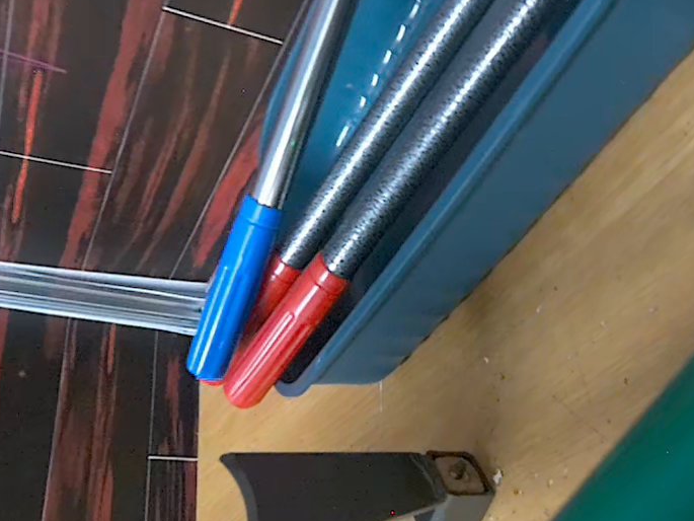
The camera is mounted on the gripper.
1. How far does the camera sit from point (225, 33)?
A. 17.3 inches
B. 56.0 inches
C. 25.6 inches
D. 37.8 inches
C. 25.6 inches
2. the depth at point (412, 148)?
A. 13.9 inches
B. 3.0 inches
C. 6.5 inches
A. 13.9 inches
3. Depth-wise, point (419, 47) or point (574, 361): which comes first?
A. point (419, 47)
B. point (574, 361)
B. point (574, 361)
